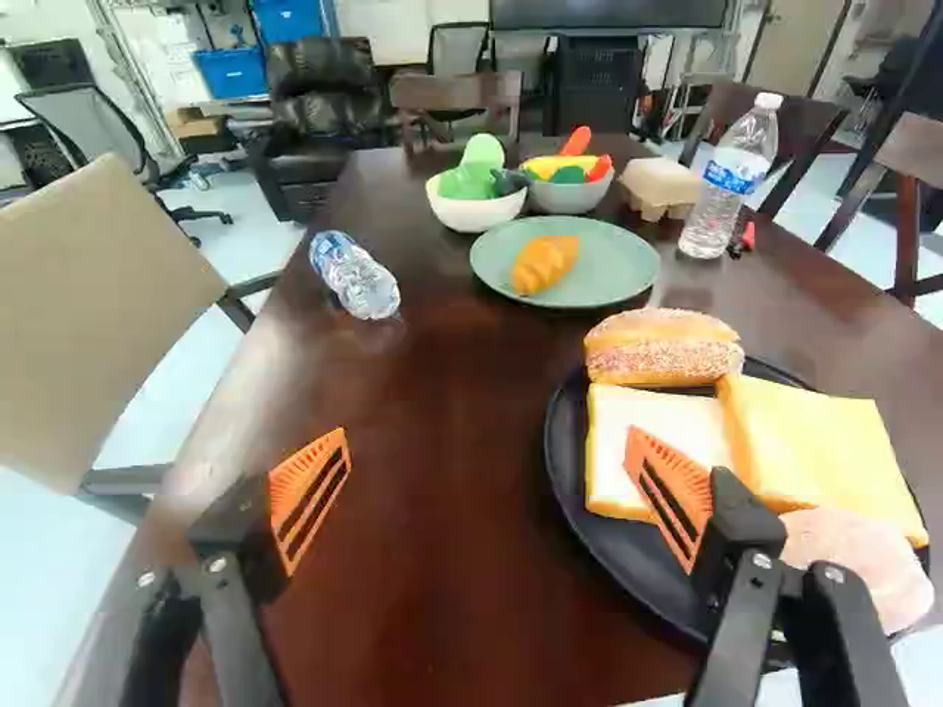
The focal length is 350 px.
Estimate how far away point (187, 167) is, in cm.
222.9
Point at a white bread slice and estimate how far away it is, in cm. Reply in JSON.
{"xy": [635, 405], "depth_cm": 27.9}
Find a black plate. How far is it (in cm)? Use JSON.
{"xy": [565, 472], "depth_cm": 25.7}
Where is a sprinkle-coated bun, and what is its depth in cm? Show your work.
Position in the image: (663, 346)
Edge pixels: (584, 346), (740, 346)
Apparent size = 740 - 584 = 156 px
Physical size ~ 12.6 cm
Depth = focal length * physical size / apparent size = 350 * 12.6 / 156 = 28.3 cm
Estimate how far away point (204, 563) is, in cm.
9.6
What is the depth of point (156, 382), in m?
1.349
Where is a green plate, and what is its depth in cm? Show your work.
Position in the image: (626, 282)
Edge pixels: (470, 257), (658, 267)
Apparent size = sqrt((658 - 470)**2 + (267 - 257)**2) = 188 px
Physical size ~ 24.9 cm
Depth = focal length * physical size / apparent size = 350 * 24.9 / 188 = 46.4 cm
